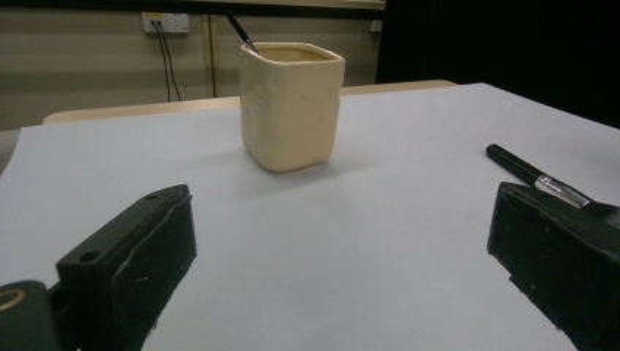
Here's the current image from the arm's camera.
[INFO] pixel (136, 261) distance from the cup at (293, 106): 23cm.
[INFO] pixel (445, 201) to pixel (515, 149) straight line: 19cm.
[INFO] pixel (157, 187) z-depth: 28cm.
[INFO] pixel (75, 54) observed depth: 114cm.
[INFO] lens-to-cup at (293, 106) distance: 28cm.
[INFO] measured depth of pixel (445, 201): 30cm.
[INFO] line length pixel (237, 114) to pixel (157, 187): 18cm.
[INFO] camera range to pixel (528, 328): 19cm.
